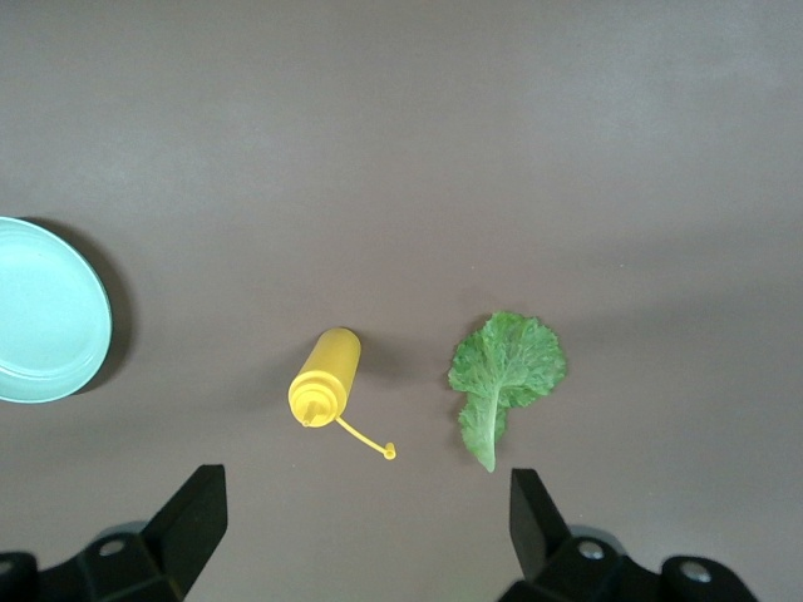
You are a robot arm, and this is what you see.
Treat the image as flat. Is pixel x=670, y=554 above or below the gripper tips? Below.
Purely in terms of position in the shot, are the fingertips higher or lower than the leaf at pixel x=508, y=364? Lower.
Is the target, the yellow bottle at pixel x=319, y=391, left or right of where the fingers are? Left.
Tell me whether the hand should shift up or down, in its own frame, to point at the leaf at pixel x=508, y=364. Down.
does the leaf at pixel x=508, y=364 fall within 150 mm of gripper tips No.
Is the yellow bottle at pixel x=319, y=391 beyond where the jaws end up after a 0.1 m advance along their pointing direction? Yes.
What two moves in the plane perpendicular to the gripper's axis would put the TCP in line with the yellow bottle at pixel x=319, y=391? Left: 54 mm, down: 35 mm.
